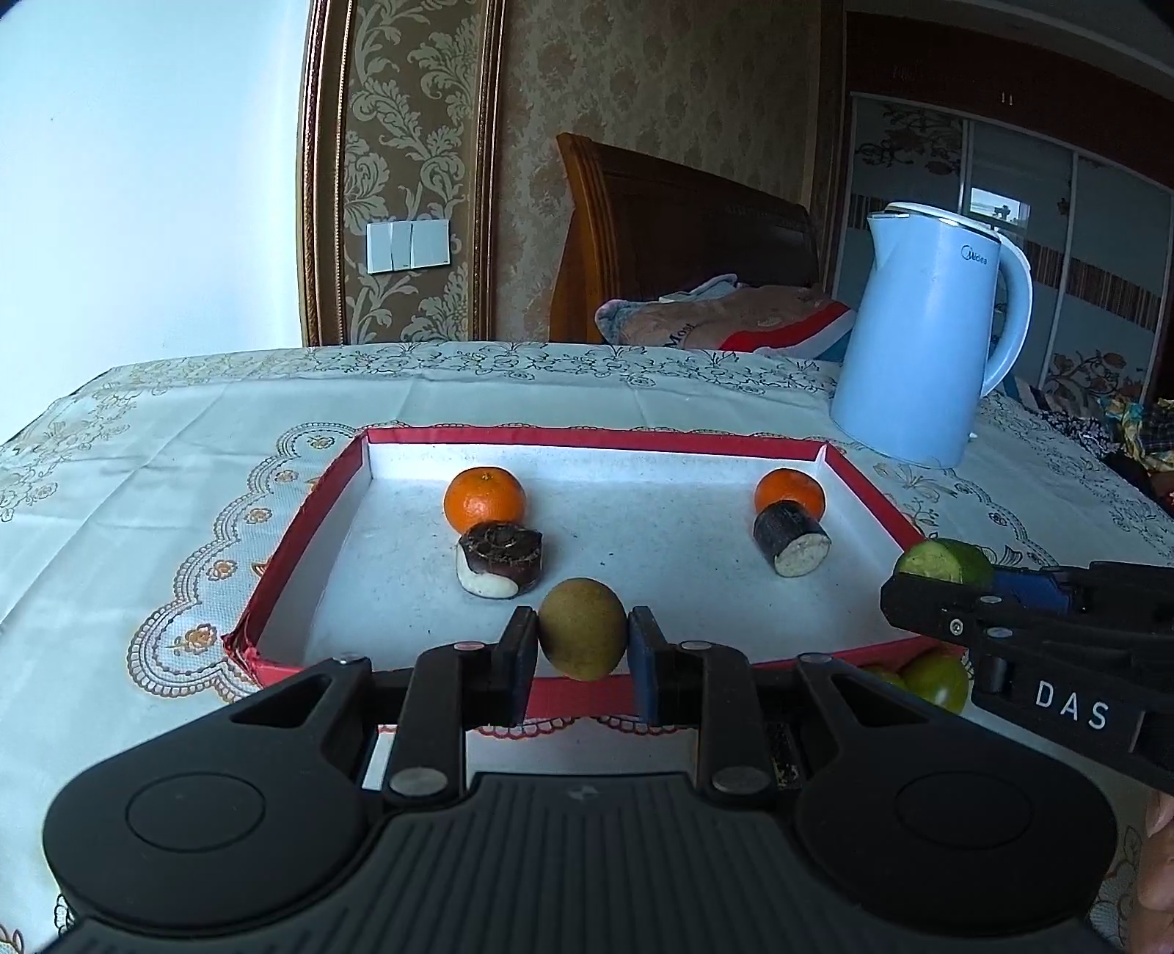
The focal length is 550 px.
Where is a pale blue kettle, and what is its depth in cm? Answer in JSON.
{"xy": [915, 376], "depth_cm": 41.4}
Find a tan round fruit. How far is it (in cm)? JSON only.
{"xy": [580, 614], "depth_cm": 14.7}
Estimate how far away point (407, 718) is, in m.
0.074
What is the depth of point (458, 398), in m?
0.466
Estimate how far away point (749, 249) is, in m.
1.816
